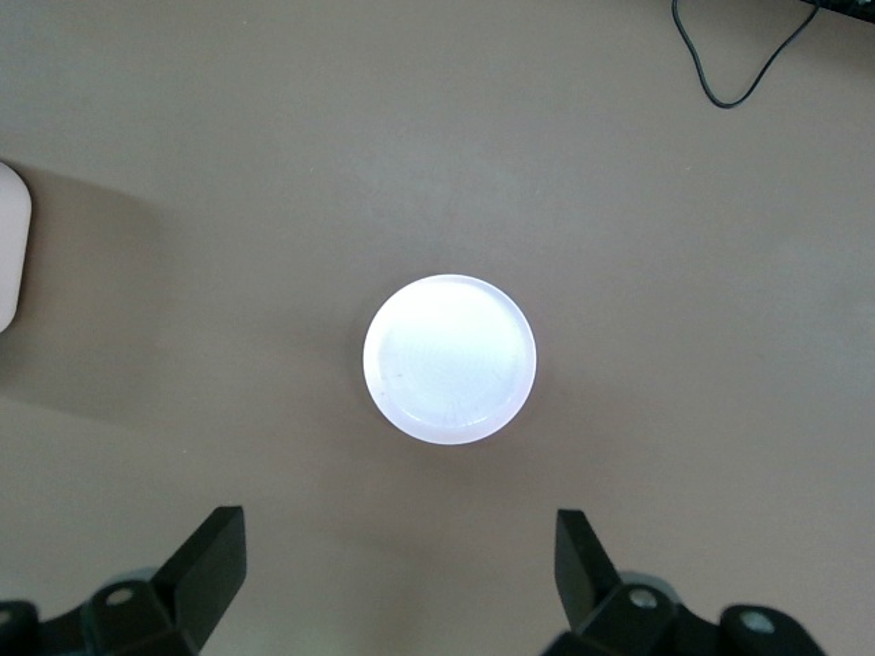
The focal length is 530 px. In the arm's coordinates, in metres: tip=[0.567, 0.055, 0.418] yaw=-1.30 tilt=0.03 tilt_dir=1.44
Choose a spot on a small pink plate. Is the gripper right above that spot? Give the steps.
Small pink plate: pixel (449, 358)
Where the gripper would land: (436, 345)
Gap right in the picture ~ 0.013 m
Gap up in the picture ~ -0.016 m
Picture right, in the arm's axes = (cos(yaw), sin(yaw)) = (cos(-1.30), sin(-1.30)) = (0.267, -0.964)
Picture up, in the arm's axes = (-sin(yaw), cos(yaw)) = (0.964, 0.267)
Move = gap right * picture right + gap up * picture up = 0.013 * (0.267, -0.964) + (-0.016) * (0.964, 0.267) = (-0.012, -0.017) m
New position = tip + move = (0.567, 0.055) + (-0.012, -0.017) = (0.555, 0.038) m
Distance to move = sqrt((-0.012)**2 + (-0.017)**2) = 0.021 m
Lined up (within 0.02 m)? 0.021 >= 0.02, so no
